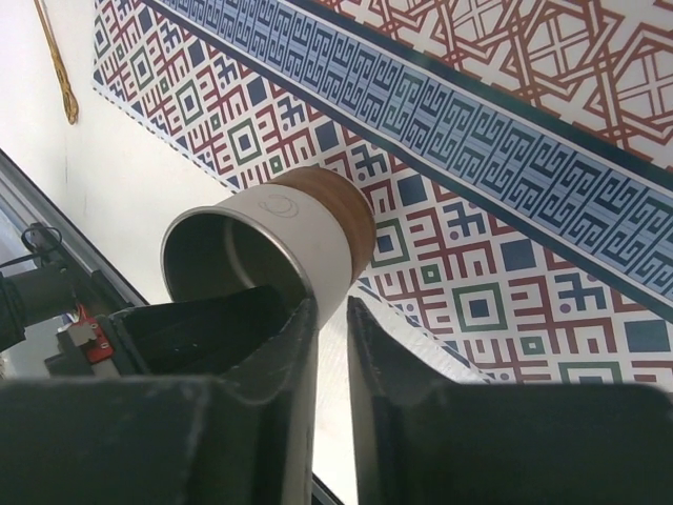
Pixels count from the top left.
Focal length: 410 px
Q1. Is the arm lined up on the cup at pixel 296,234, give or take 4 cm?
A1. yes

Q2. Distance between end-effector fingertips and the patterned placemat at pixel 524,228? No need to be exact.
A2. 10 cm

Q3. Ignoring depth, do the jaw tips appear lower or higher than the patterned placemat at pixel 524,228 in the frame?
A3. lower

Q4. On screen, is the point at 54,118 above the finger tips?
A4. yes

